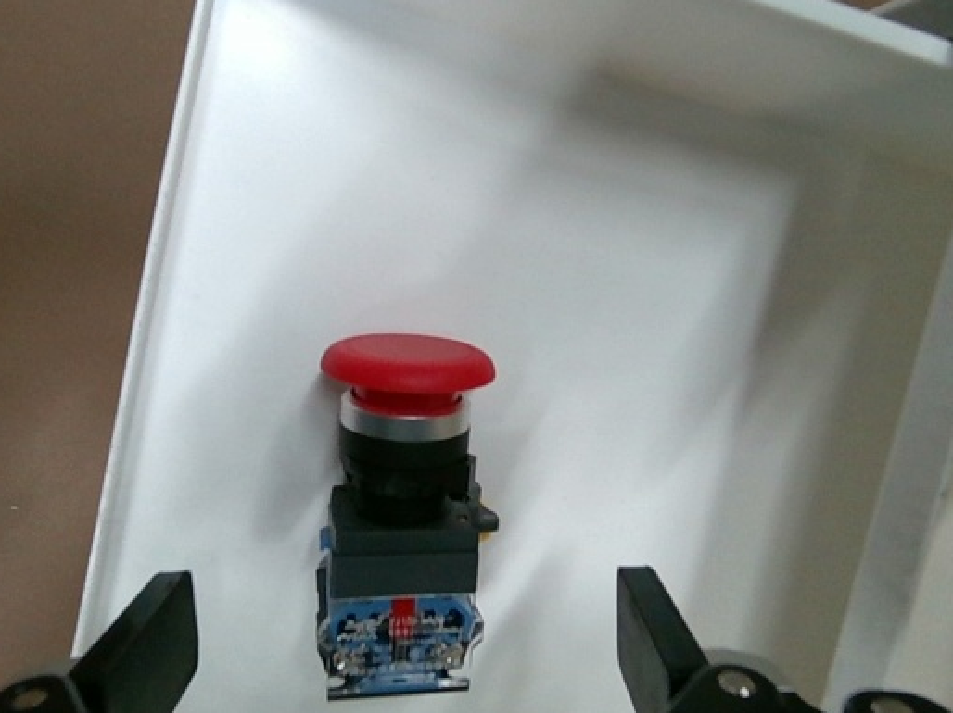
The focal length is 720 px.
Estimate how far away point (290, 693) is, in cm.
18.5
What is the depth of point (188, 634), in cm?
14.5
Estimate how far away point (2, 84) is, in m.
0.28
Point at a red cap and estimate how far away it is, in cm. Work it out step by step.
Location: (414, 375)
Edge pixels: (329, 375), (494, 375)
Size in the image = 494 - 329 = 165 px
Physical size ≈ 3.6 cm
Distance = focal length · physical size / size in the image = 720 · 3.6 / 165 = 15.7 cm
